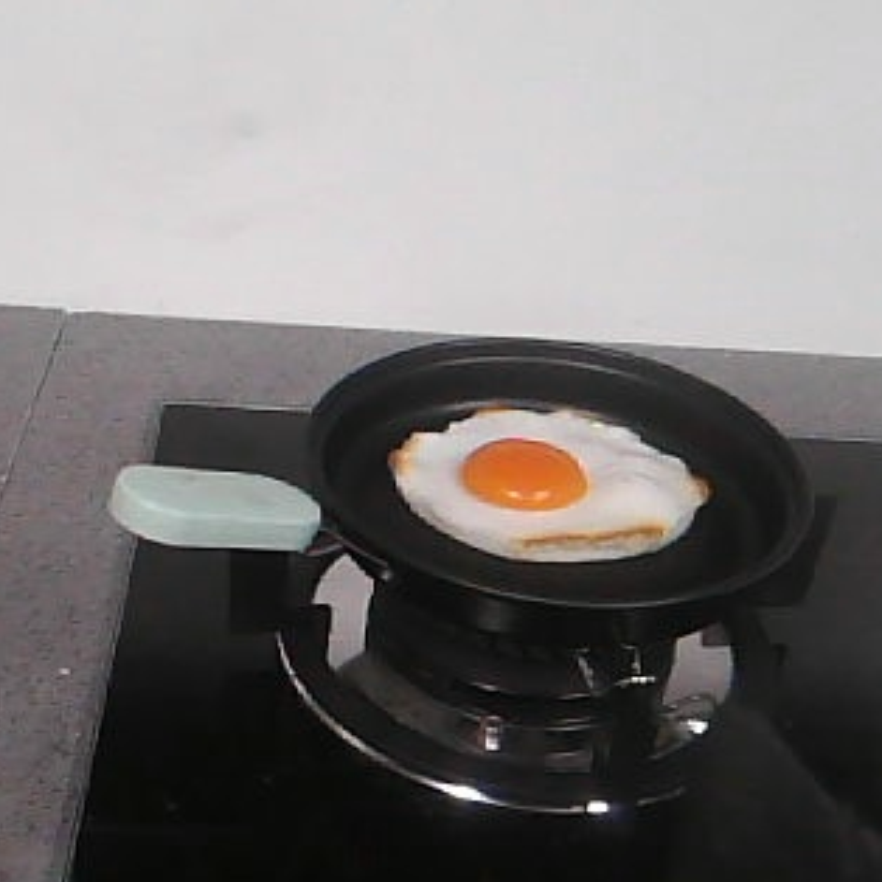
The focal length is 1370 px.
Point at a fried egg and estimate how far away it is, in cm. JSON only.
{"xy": [518, 484], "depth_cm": 45.8}
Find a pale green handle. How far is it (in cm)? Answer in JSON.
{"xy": [181, 507], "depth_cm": 37.0}
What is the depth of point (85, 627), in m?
0.511
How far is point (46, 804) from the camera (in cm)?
43.6
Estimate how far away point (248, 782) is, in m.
0.444
